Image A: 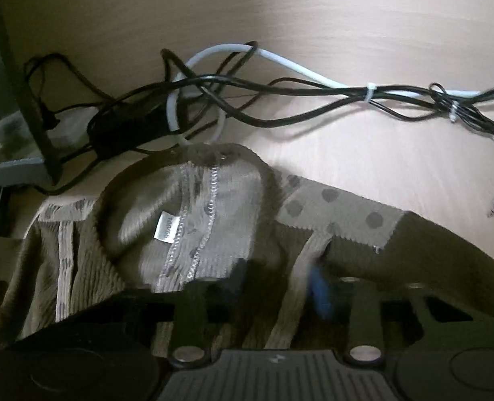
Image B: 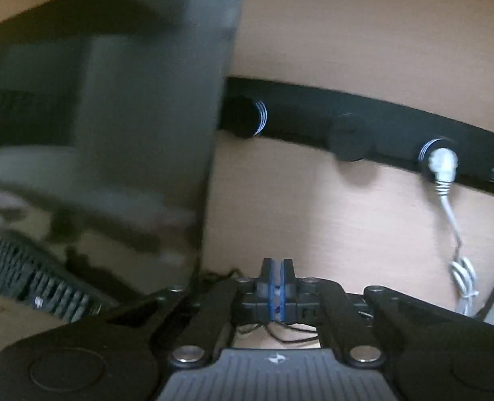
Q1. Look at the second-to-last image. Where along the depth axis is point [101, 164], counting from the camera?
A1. roughly 11.7 inches

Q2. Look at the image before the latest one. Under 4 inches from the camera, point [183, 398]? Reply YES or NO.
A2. YES

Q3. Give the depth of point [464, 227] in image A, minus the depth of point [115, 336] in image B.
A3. 3.8 inches

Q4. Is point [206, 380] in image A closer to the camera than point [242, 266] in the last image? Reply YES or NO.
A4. YES

